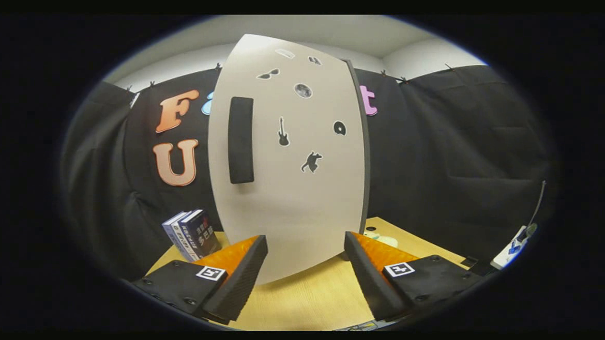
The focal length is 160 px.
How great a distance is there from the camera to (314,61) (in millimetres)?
341

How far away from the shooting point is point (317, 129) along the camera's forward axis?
0.34m

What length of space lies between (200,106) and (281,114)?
751 millimetres

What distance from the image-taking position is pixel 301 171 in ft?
1.07

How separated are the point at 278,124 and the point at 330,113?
0.14 m

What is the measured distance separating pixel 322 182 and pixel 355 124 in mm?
202

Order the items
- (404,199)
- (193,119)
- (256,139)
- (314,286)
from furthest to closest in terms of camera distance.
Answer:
(404,199), (193,119), (314,286), (256,139)

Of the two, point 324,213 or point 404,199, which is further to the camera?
point 404,199

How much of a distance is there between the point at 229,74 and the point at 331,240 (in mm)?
468

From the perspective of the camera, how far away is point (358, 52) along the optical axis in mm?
1551

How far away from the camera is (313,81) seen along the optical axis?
0.34 m

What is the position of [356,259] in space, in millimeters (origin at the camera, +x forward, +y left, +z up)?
(110, -49, -77)

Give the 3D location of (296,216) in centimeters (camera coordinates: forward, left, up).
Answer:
(32.6, 1.3, -9.8)

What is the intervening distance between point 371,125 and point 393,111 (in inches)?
11.10

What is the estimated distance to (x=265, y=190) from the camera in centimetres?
28.6

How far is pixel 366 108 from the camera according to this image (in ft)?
3.03

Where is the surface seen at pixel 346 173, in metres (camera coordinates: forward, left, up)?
(0.401, -0.116, -0.010)

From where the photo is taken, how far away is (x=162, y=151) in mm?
647

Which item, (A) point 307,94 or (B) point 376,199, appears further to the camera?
(B) point 376,199

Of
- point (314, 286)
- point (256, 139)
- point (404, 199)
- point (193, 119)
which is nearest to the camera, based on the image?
point (256, 139)

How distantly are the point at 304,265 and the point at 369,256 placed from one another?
318 mm

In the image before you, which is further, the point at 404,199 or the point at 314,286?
the point at 404,199

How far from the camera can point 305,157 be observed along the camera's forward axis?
0.33 meters
